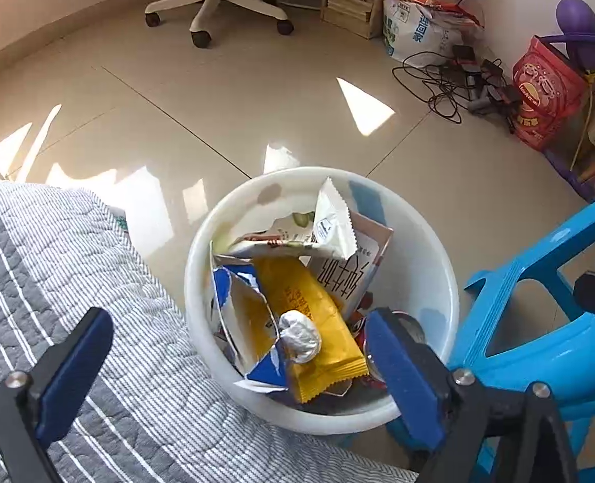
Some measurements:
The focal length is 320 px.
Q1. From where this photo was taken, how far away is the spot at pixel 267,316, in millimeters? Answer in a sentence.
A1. Along the camera's viewing axis, the spot at pixel 267,316 is 178 millimeters out.

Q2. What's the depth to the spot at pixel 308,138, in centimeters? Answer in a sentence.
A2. Along the camera's viewing axis, the spot at pixel 308,138 is 71.5 centimeters out.

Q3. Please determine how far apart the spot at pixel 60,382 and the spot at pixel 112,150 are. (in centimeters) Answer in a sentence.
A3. The spot at pixel 60,382 and the spot at pixel 112,150 are 69.9 centimeters apart.

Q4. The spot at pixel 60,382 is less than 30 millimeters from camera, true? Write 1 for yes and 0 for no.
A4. 0

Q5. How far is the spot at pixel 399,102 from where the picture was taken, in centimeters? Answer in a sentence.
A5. The spot at pixel 399,102 sits 86.7 centimeters from the camera.

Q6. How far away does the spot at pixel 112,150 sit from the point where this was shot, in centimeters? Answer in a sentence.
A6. The spot at pixel 112,150 appears at a camera distance of 61.4 centimeters.

